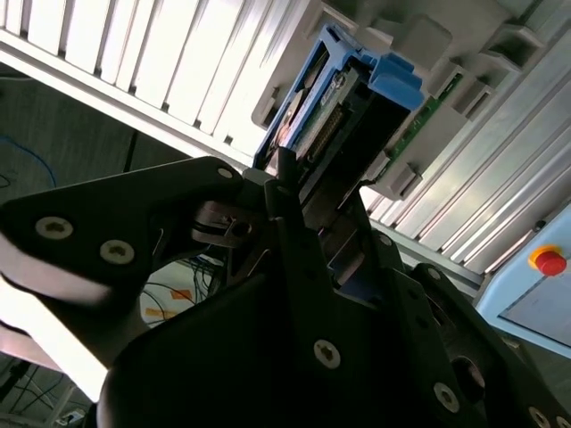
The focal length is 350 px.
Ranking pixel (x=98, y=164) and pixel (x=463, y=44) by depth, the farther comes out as pixel (x=98, y=164).
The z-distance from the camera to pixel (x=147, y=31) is 14.2 inches.
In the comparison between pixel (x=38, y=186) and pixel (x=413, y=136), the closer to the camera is pixel (x=413, y=136).
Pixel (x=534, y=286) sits 17.9 inches from the camera.
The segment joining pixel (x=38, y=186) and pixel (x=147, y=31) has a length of 55.4 inches.
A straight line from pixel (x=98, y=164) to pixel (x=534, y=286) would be 56.2 inches long.
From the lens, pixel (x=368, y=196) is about 17.5 inches away.
